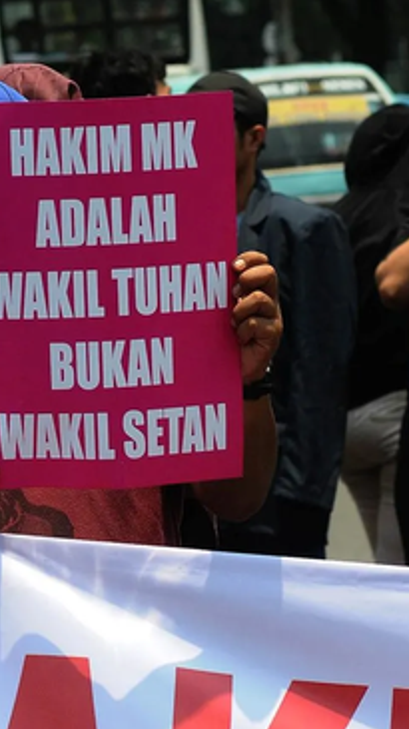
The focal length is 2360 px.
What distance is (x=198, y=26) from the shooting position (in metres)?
24.2

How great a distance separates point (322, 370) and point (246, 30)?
155 feet

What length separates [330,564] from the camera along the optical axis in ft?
9.83

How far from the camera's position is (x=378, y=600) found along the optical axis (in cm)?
299

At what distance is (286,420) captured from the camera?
16.3 feet

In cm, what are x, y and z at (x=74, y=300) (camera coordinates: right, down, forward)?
(-15, -8, 278)

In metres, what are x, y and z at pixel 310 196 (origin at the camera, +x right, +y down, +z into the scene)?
(0.63, -1.00, 13.99)

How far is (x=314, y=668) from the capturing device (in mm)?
2995

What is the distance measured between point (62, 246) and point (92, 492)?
1.39 feet

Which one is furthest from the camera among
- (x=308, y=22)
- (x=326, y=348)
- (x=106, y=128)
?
(x=308, y=22)

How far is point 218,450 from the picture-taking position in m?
2.81

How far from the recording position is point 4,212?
9.10 ft

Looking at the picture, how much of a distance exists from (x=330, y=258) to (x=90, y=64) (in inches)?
29.3

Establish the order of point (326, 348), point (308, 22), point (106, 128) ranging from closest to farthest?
1. point (106, 128)
2. point (326, 348)
3. point (308, 22)

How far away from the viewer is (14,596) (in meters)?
3.00

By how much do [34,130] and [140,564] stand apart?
587 mm

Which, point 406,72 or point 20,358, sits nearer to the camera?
point 20,358

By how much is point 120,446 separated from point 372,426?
3.01 m

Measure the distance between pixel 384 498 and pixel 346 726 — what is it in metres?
2.93

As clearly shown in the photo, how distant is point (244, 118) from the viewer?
492cm

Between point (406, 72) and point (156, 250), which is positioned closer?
point (156, 250)

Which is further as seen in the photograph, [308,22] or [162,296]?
[308,22]

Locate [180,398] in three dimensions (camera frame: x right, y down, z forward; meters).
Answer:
(-0.03, 0.04, 2.79)
